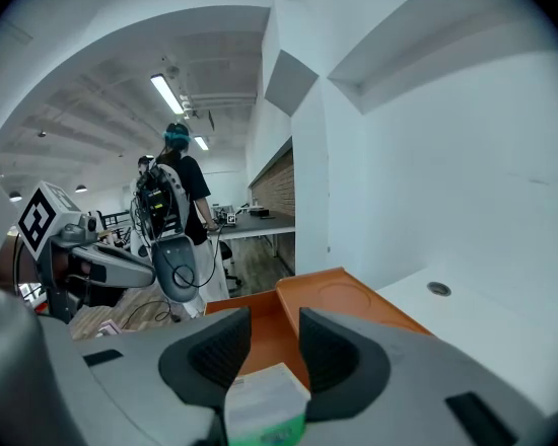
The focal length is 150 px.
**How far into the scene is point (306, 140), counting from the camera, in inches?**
Point (306, 140) sits about 29.9 in away.

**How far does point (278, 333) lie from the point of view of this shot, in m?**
I'd estimate 0.223 m.

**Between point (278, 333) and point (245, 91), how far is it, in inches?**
I get 141.2 in.

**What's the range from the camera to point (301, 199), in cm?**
Its depth is about 91.2 cm.

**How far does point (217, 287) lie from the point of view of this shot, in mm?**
About 1164 mm from the camera.

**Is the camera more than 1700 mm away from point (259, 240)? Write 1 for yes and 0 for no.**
1

